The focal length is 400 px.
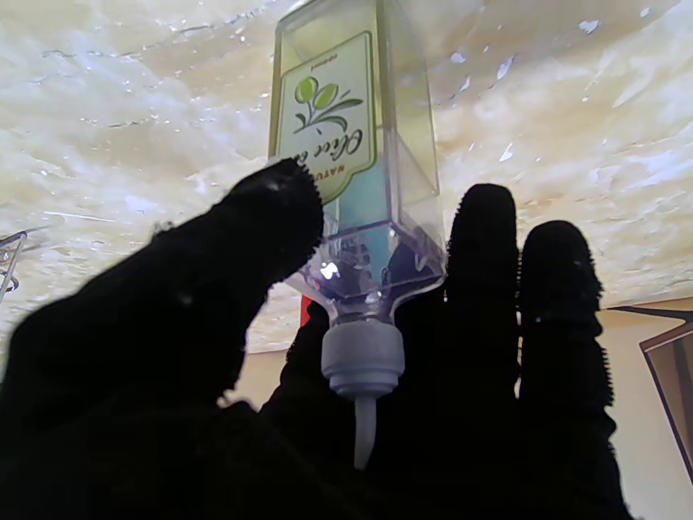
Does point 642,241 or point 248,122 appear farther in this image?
point 642,241

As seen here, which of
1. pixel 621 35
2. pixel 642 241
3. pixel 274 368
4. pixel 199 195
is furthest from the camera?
pixel 274 368

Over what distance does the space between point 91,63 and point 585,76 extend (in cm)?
20.4

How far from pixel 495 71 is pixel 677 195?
17.0 cm

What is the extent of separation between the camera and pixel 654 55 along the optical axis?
15.6cm

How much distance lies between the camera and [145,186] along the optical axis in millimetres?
232

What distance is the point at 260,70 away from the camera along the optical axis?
16.3cm

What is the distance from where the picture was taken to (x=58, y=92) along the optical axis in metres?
0.172

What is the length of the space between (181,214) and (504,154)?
199 millimetres

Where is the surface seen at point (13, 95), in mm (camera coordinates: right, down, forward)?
(-143, -71, 174)

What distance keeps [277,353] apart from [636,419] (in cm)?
46.6

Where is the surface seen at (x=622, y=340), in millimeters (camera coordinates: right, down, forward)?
(310, 90, 428)

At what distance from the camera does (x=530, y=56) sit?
15.8 cm

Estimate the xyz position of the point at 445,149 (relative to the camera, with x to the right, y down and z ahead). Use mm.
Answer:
(52, -58, 206)

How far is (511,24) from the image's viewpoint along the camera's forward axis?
0.480 feet

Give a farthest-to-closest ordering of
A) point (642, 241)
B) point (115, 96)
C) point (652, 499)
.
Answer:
point (652, 499)
point (642, 241)
point (115, 96)

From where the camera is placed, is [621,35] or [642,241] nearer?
[621,35]

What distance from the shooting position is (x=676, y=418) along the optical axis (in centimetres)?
37.5

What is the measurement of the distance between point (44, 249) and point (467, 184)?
305mm

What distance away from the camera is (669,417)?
1.243ft

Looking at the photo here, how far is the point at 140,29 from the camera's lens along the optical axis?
148 mm

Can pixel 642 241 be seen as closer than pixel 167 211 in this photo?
No

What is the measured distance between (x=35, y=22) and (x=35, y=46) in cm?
1.2
